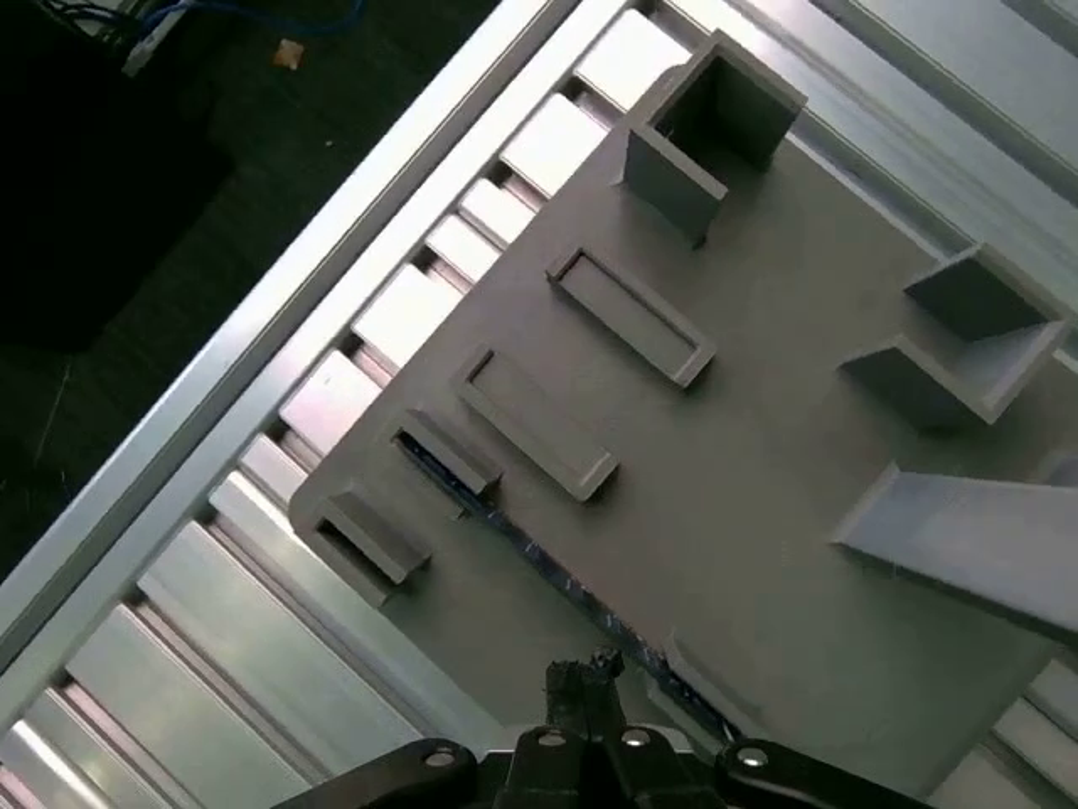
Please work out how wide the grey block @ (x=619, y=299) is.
I'd put it at 1.8 cm.
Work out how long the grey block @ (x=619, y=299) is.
I'd say 5.4 cm.
